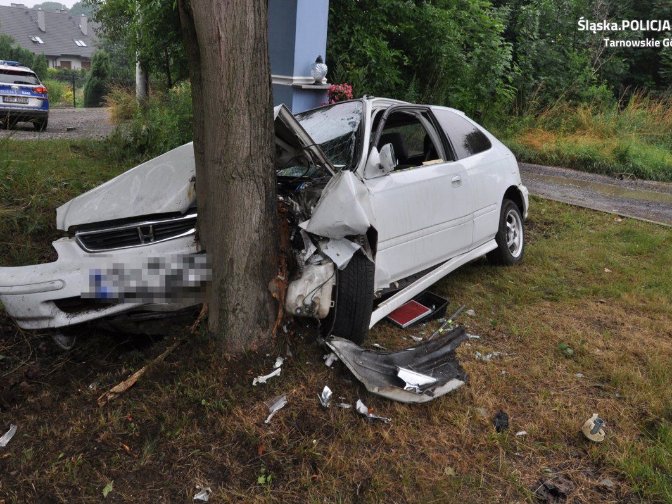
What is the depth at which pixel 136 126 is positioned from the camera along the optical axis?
7.55 metres

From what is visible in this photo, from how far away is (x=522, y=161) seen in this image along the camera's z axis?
37.5 feet

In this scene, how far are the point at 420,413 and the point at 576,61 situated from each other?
13.7 meters

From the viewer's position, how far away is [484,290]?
15.2 feet

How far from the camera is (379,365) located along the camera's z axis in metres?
3.15

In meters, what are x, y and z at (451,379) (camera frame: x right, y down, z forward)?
(0.67, 0.74, 3.11)

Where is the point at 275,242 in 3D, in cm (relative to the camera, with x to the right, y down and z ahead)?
(-36, -6, 313)

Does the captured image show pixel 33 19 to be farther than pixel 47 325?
Yes

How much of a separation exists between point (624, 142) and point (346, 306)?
10280 millimetres

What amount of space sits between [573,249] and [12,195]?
18.5 ft

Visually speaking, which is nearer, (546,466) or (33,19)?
(546,466)

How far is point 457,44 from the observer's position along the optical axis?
35.5 feet

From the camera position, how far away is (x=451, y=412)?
2.95 metres

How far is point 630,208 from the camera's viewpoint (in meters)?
7.67

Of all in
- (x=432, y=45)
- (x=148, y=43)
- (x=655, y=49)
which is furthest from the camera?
(x=655, y=49)

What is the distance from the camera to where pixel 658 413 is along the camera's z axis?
2.96 meters

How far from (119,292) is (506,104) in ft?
37.8

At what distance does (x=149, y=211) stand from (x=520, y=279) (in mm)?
3281

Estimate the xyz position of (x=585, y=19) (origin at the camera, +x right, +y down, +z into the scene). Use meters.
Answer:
(6.91, -6.43, 15.03)

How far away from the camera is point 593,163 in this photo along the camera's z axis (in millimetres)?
10666

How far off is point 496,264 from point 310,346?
2613mm

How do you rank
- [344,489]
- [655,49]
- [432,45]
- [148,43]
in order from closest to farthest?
[344,489]
[148,43]
[432,45]
[655,49]
